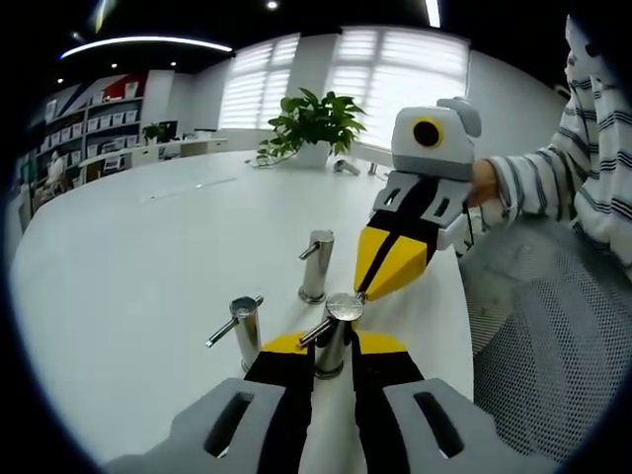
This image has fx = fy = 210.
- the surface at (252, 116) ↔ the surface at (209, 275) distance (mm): 3723
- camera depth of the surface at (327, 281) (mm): 220
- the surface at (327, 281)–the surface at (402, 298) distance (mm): 85
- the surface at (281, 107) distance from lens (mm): 790
